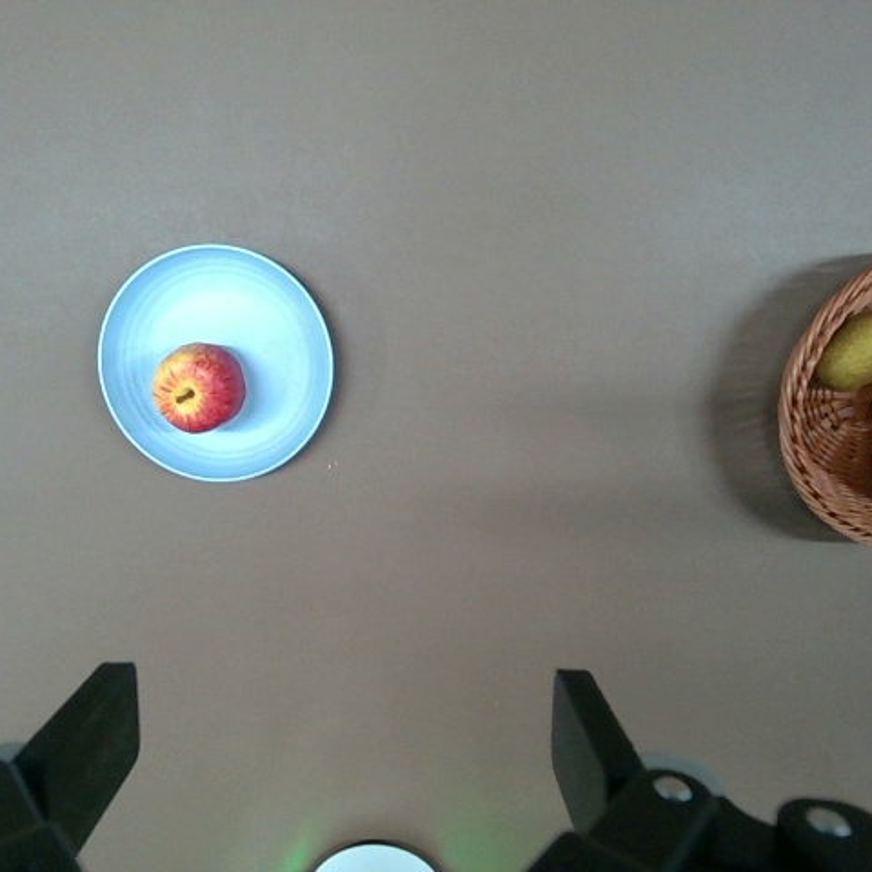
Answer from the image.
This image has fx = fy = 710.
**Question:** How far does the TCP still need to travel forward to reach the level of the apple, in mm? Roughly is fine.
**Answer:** Around 397 millimeters.

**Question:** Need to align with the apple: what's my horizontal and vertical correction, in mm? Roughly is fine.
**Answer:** 141 millimeters left and 70 millimeters up.

